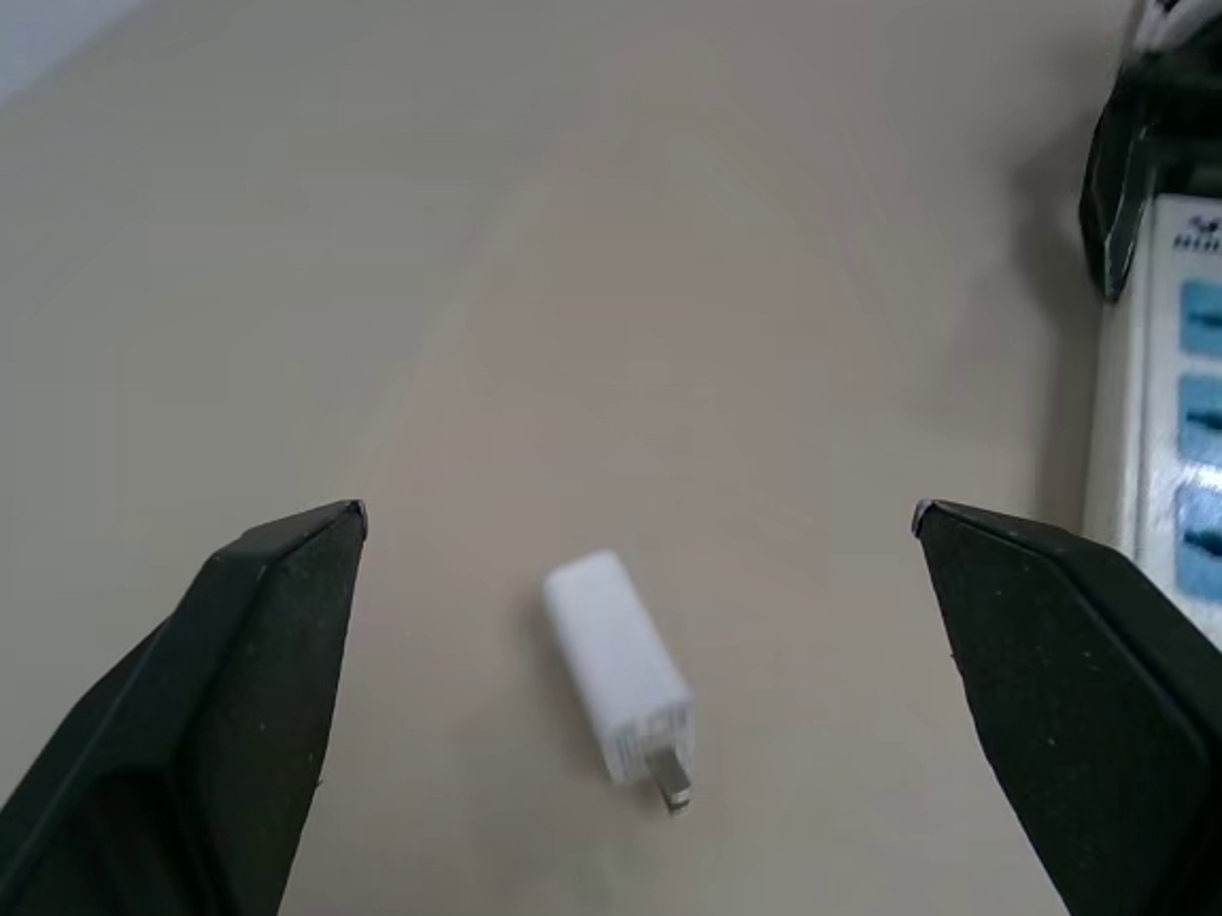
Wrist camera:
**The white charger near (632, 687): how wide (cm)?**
2.3

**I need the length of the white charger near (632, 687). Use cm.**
6.5

